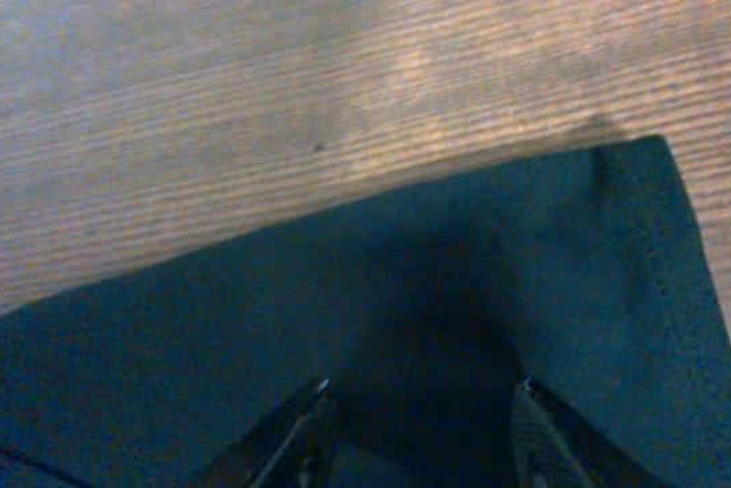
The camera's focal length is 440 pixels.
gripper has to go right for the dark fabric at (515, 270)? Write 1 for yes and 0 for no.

1

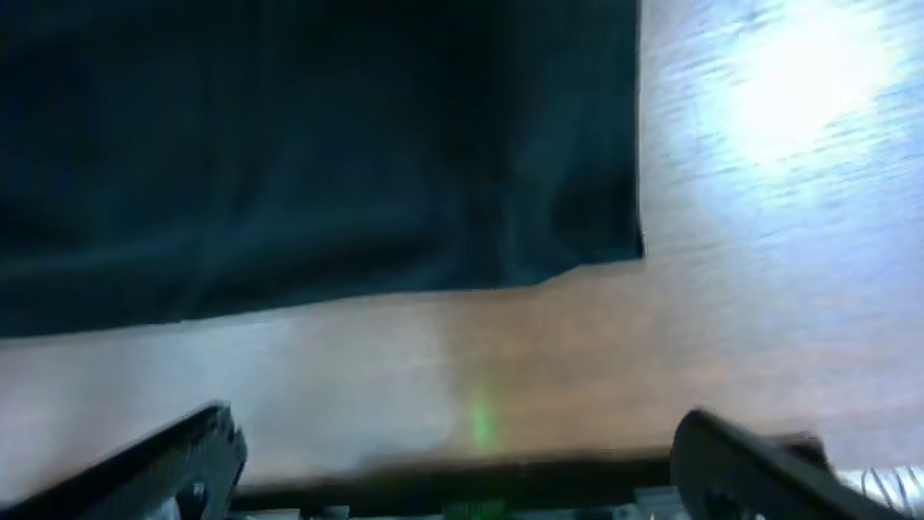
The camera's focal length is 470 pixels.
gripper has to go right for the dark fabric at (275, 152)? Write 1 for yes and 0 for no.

0

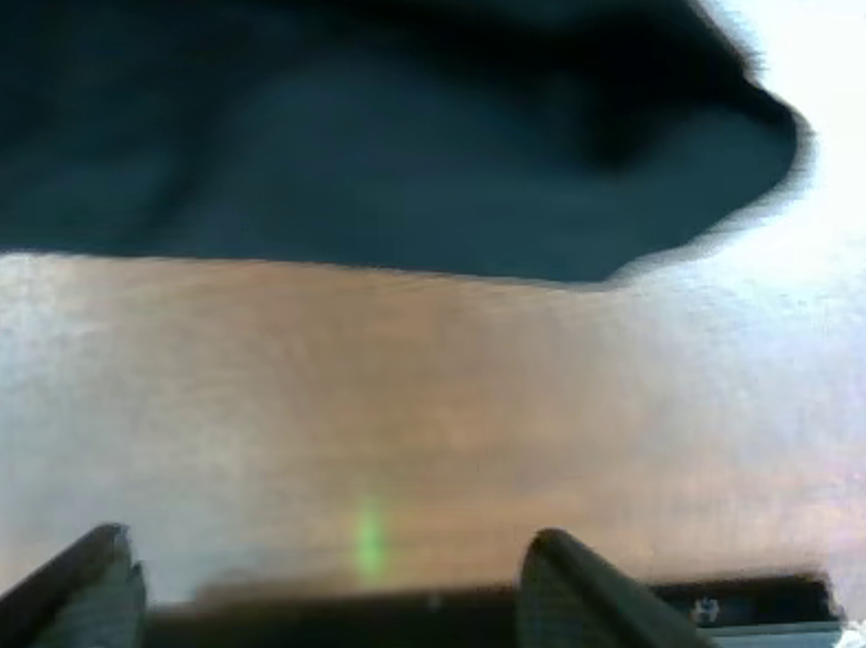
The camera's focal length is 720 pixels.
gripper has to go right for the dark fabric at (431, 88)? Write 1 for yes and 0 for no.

1

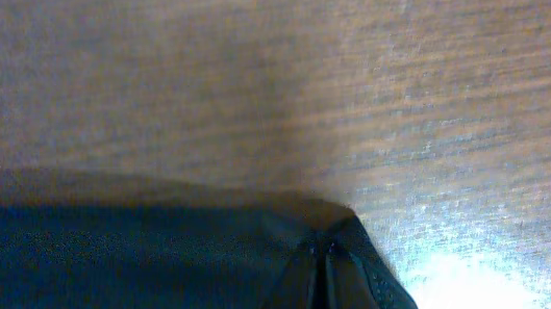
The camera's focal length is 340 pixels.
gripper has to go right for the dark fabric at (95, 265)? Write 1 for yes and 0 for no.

0

